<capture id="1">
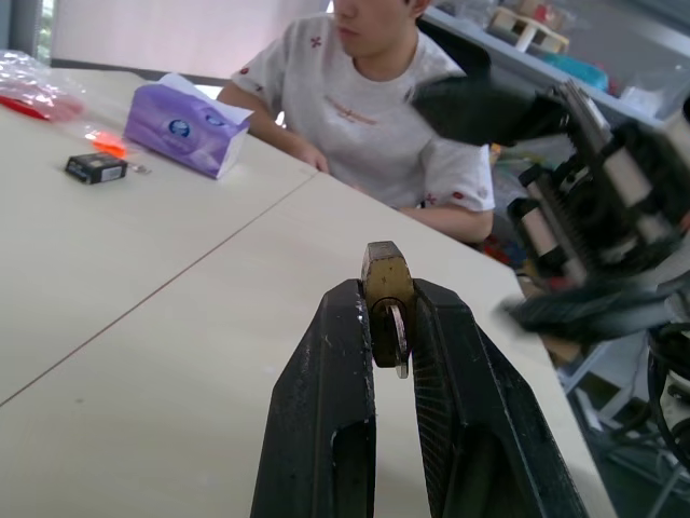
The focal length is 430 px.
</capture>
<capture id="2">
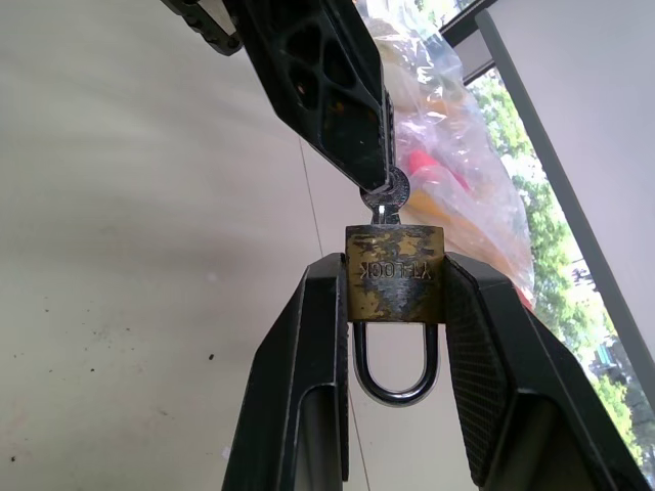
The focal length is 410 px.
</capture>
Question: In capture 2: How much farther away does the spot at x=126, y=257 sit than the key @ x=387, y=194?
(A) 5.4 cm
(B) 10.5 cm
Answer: B

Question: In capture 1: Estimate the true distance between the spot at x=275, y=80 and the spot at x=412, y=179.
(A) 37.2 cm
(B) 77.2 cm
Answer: A

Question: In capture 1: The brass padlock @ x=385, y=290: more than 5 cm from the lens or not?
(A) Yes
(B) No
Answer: A

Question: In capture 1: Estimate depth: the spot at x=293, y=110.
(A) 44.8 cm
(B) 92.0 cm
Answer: B

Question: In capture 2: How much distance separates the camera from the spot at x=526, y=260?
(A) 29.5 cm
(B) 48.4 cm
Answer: B

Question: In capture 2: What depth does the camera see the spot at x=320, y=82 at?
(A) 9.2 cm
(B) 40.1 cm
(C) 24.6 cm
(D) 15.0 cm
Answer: A

